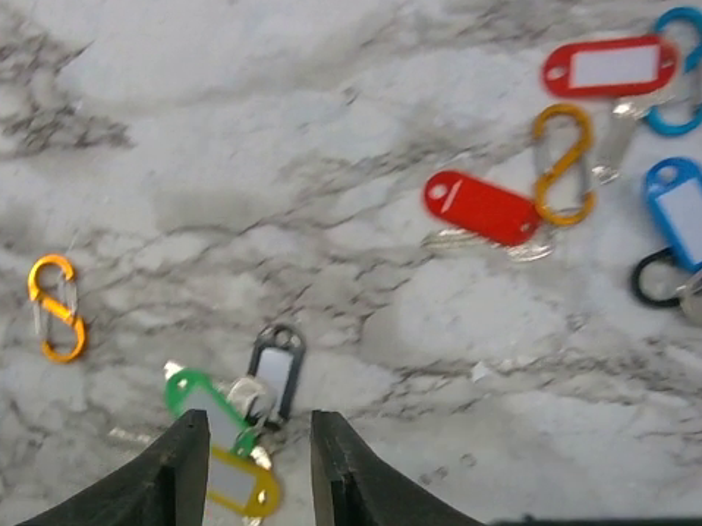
[request] In Hebrew reading order, which of the green tag at <189, 390> or the red-tagged key at <623, 68> would be read last?
[reply] The green tag
[request] If I want to set a napkin beside the green tag at <189, 390> on the side facing the red-tagged key at <623, 68>, which side of the green tag at <189, 390> is that in the image, left or right?
[reply] Right
